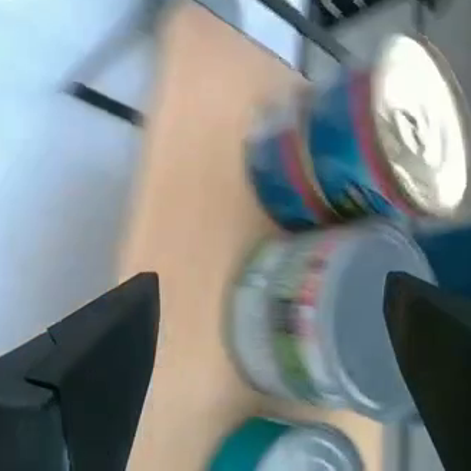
1. How far does the camera sit from the shelved cans at pixel (338, 319) (inches)? Number only.
6.9
2. lateral/vertical alignment correction for the shelved cans at pixel (338, 319)
In inches, please.
right by 1.3 and down by 1.6
